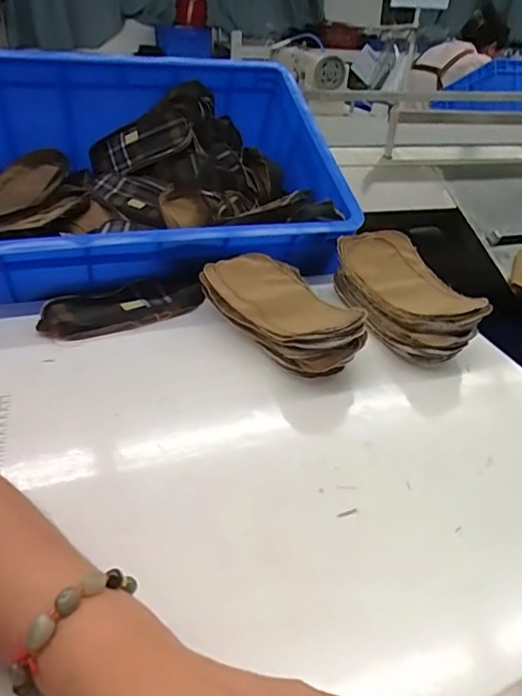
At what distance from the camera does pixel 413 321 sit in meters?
0.52

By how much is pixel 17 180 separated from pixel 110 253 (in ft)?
1.06

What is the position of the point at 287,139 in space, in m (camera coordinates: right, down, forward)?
(0.042, -0.326, 0.790)

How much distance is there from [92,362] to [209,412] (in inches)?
5.07

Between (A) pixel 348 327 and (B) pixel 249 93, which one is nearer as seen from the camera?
(A) pixel 348 327

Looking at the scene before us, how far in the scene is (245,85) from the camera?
0.80 metres

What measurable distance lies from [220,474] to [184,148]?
51.9 cm

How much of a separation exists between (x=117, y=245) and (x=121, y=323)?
90 mm

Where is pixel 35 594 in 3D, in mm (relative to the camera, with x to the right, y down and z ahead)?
(-103, 113, 231)

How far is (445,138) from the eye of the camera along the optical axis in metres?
1.08

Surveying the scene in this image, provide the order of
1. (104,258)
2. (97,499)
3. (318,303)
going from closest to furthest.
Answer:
(97,499) → (318,303) → (104,258)

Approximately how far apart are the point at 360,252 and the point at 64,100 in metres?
0.50

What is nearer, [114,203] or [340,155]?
[114,203]

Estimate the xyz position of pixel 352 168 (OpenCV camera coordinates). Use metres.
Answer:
(0.189, -0.371, 1.046)

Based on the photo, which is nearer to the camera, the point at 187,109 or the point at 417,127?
the point at 187,109

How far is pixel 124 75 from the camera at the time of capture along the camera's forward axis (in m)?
0.74

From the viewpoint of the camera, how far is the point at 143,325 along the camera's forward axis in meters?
0.55

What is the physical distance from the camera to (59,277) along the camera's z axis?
0.58 m

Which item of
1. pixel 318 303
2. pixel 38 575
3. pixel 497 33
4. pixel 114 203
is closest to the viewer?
pixel 38 575

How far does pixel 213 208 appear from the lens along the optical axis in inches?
29.54

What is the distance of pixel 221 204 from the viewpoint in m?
0.75

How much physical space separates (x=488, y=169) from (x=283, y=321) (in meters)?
0.84

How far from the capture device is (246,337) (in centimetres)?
52.9
